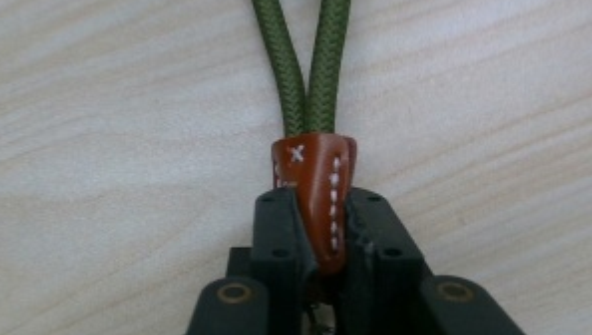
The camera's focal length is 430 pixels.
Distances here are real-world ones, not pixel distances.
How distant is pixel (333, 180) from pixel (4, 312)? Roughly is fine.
10 cm
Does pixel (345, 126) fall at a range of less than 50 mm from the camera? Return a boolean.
false
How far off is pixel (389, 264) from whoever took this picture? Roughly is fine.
7 cm
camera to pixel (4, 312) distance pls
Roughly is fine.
12 cm
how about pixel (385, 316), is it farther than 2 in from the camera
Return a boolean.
true
